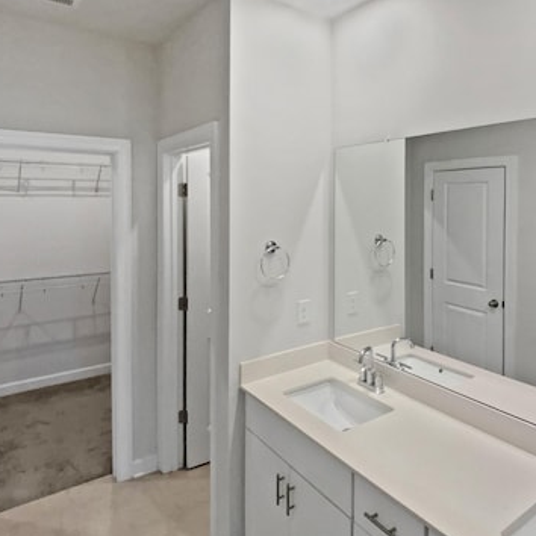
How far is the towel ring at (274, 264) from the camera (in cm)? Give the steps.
Opposite edges: (274, 240), (274, 282)
Actual size: about 20.6 cm
Size in the image = 282 - 240 = 42 px
Focal length: about 490 px
Distance from the camera = focal length * actual size / size in the image = 490 * 20.6 / 42 = 240.3 cm
